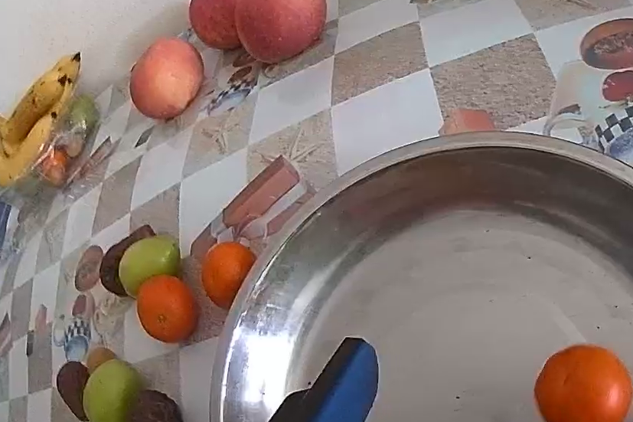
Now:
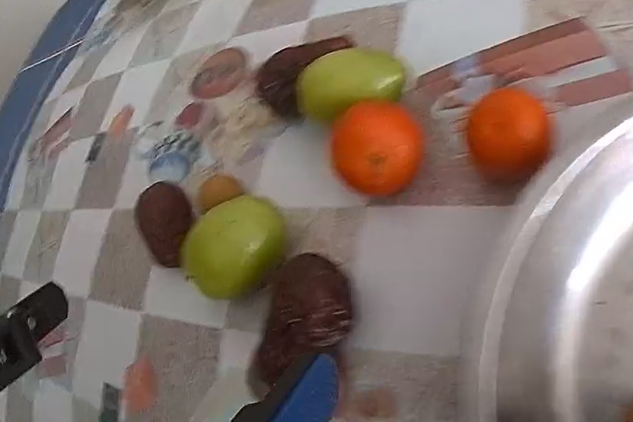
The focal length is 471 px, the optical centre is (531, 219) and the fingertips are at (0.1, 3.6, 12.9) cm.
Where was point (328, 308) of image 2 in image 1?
out of view
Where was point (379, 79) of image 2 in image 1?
[160, 257]
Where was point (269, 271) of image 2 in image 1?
[131, 408]
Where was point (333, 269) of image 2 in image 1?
[162, 398]
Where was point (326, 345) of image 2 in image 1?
out of view
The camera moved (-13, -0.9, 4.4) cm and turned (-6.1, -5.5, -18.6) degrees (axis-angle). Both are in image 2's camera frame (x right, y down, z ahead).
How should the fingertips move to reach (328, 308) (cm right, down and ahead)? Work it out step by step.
In image 1: out of view, so can't triangulate
Depth ≈ 15.5 cm
Right of the camera ≈ -7.3 cm
Down from the camera ≈ 3.2 cm
Offset = (right, down, depth) - fingertips = (-7.3, 3.2, 15.5) - (0.1, 3.6, 12.9) = (-7.4, -0.4, 2.6) cm
Between the fingers? no
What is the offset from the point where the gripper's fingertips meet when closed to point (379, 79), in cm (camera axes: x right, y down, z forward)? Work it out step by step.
In image 1: (160, 257)
Lens distortion: too large to triangulate
Depth ≈ 18.9 cm
Right of the camera ≈ -6.6 cm
Down from the camera ≈ -6.0 cm
Offset = (right, down, depth) - fingertips = (-6.6, -6.0, 18.9) - (0.1, 3.6, 12.9) = (-6.7, -9.6, 6.0) cm
Between the fingers? no
